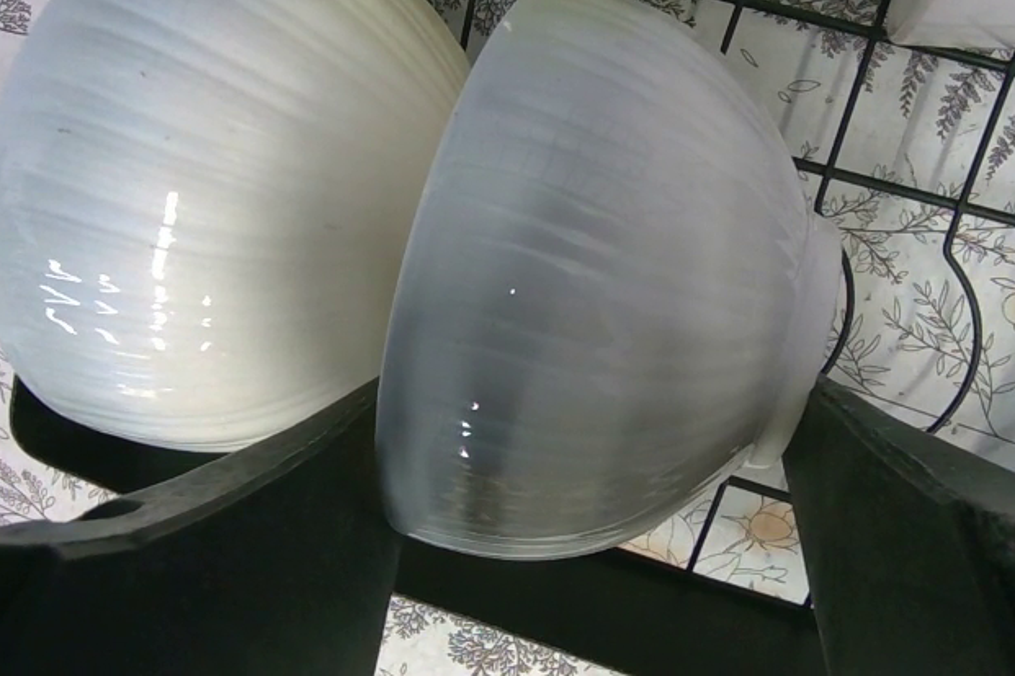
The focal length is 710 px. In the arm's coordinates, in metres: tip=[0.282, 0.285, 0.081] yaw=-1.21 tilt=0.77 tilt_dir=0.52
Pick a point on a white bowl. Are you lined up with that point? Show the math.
White bowl: at (613, 317)
Where the gripper would land if lowered straight down: (599, 378)
Offset right in the picture: about 0.010 m
Offset up in the picture: about 0.020 m
Picture right, in the arm's axes = (cos(yaw), sin(yaw)) = (cos(-1.21), sin(-1.21)) = (0.353, -0.936)
Picture up, in the arm's axes = (-sin(yaw), cos(yaw)) = (0.936, 0.353)
Move = offset right * picture right + offset up * picture up = 0.010 * (0.353, -0.936) + 0.020 * (0.936, 0.353) = (0.022, -0.002) m
Goal = tip + move = (0.282, 0.285) + (0.022, -0.002) = (0.304, 0.283) m
Length of the move = sqrt(0.022^2 + (-0.002)^2) = 0.022 m
Lined up (within 0.02 m)? 0.022 >= 0.02, so no
